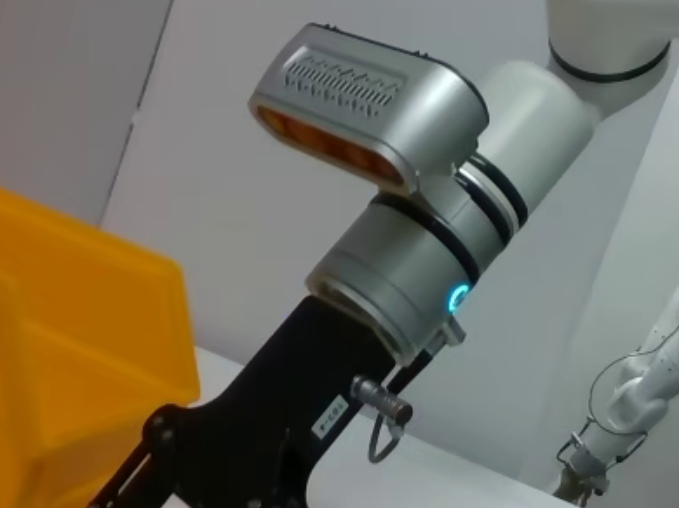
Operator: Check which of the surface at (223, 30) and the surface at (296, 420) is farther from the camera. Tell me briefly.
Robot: Looks like the surface at (223, 30).
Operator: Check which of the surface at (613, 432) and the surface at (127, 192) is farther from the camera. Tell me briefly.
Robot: Looks like the surface at (613, 432).
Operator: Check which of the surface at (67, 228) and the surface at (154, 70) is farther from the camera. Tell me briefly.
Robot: Looks like the surface at (154, 70).
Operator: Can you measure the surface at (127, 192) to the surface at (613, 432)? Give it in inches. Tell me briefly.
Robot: Looks like 54.9 inches.
